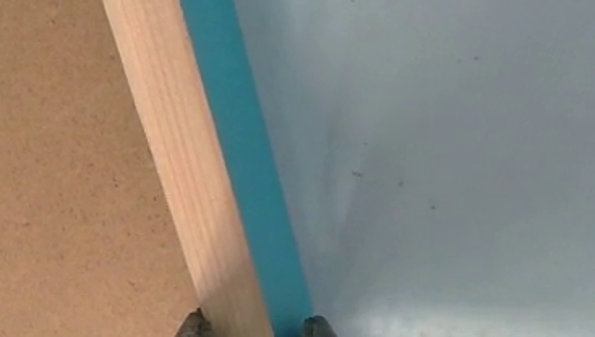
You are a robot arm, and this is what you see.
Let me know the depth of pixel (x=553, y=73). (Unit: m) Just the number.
0.122
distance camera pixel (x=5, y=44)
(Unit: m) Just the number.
0.148
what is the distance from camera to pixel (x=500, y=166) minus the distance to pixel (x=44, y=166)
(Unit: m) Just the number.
-0.025
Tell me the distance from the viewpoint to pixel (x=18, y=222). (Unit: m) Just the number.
0.163
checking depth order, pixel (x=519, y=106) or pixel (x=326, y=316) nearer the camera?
pixel (x=519, y=106)
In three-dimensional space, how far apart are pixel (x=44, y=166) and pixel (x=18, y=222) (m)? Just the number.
0.018
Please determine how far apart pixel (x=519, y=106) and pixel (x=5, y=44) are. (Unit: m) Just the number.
0.104
